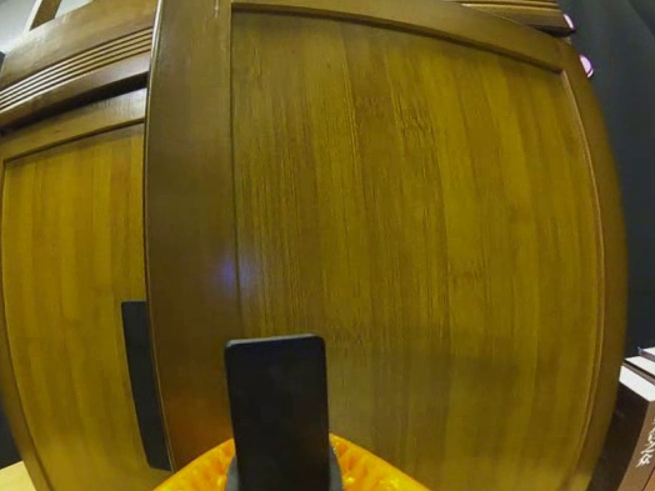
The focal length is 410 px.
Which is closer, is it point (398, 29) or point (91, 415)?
point (398, 29)

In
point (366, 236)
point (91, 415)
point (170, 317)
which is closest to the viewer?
point (170, 317)

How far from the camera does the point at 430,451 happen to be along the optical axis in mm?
201

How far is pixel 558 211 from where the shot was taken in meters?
0.22

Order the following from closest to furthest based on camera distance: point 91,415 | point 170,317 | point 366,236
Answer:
point 170,317
point 366,236
point 91,415

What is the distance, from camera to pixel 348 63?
0.19m

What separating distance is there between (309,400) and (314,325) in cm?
7.1

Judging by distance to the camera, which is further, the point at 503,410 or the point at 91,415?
the point at 91,415

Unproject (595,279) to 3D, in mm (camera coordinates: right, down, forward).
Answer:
(185, 24, 229)

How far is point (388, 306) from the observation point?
0.20 meters

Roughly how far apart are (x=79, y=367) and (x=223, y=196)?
26.8 centimetres

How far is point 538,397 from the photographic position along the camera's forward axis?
0.712 ft

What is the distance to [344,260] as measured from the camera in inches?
7.52

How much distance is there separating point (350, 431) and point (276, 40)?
232 mm

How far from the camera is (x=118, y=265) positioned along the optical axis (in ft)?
0.96

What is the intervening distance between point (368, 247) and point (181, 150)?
0.333 ft

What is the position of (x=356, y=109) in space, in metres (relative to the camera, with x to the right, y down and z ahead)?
(0.017, -0.079, 0.195)

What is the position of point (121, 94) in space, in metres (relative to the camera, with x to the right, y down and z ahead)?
(-0.180, -0.158, 0.302)

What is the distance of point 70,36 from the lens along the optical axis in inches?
11.93

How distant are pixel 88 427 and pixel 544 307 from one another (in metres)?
0.40

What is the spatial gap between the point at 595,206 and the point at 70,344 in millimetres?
442

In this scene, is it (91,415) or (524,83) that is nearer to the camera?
(524,83)

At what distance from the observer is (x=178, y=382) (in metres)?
0.15
